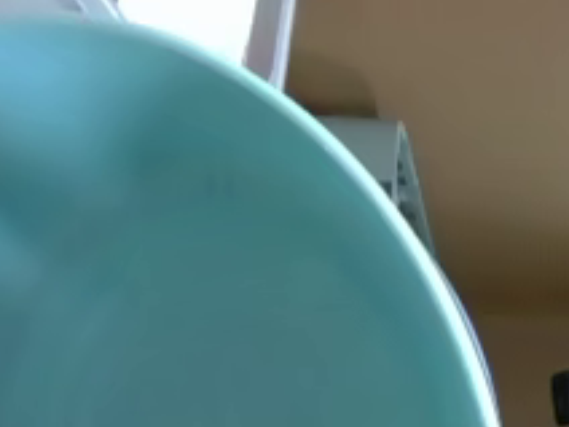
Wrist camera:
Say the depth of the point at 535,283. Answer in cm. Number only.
113.9

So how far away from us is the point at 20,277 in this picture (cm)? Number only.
15.8

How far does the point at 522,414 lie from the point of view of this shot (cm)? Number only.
122.2

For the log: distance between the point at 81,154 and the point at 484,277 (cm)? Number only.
103.7

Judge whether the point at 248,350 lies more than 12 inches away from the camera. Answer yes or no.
No.

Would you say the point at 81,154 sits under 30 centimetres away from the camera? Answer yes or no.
Yes.

